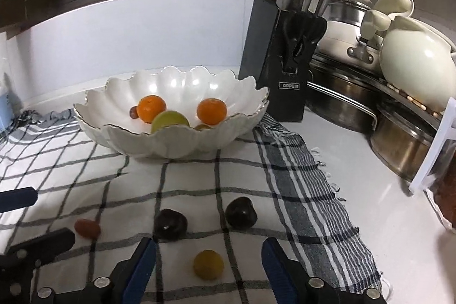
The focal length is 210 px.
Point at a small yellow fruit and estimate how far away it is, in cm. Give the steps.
Pixel: (208, 264)
Opposite edges: (192, 265), (224, 265)
Apparent size = 224 - 192 = 32 px
Physical size: about 2.3 cm
Distance from the camera = focal length * physical size / apparent size = 210 * 2.3 / 32 = 15.1 cm
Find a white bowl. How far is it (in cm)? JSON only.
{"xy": [171, 143], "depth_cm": 19.8}
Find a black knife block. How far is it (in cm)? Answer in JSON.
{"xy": [280, 71], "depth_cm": 29.7}
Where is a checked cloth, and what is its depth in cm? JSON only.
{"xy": [45, 167], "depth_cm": 24.7}
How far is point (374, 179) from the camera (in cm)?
24.5
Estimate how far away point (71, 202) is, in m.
0.200
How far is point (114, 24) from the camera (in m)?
0.320
